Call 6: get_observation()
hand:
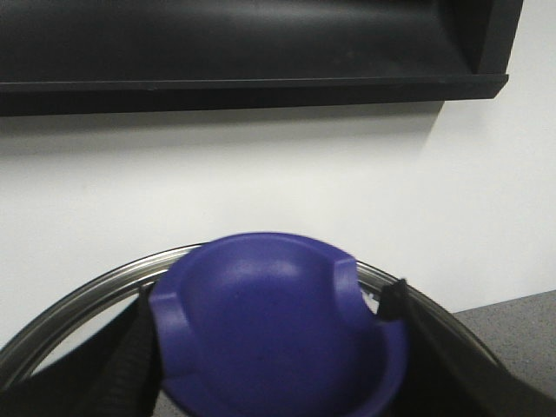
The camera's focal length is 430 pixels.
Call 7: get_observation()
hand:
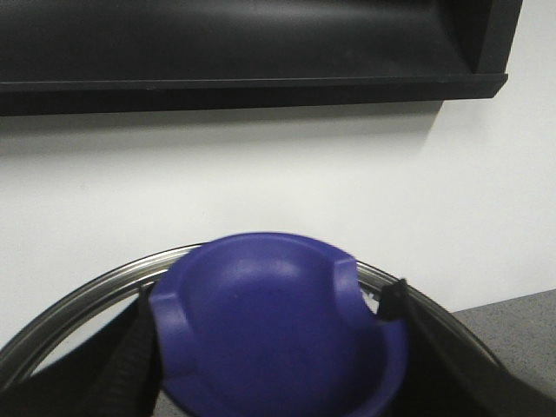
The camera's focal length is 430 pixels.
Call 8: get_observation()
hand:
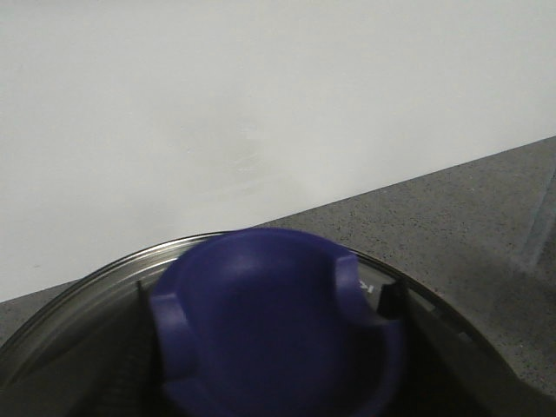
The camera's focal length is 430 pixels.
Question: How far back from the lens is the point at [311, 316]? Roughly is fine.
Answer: 0.11 m

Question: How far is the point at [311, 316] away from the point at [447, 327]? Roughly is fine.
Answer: 0.03 m

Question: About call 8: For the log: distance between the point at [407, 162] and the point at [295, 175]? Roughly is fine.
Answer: 0.16 m

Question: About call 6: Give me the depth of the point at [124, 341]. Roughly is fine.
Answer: 0.08 m

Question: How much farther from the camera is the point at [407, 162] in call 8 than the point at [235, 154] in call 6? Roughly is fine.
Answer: 0.11 m

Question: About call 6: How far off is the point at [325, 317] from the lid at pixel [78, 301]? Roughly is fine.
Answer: 0.10 m

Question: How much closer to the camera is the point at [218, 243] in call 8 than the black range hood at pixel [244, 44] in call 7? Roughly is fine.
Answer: 0.21 m

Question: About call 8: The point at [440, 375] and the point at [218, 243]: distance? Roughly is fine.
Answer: 0.06 m

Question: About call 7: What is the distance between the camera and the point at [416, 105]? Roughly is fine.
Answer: 0.44 m

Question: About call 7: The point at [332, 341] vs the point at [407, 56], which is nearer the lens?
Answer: the point at [332, 341]

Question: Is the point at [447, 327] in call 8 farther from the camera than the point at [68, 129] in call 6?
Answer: no

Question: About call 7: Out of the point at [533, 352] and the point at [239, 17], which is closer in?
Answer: the point at [239, 17]

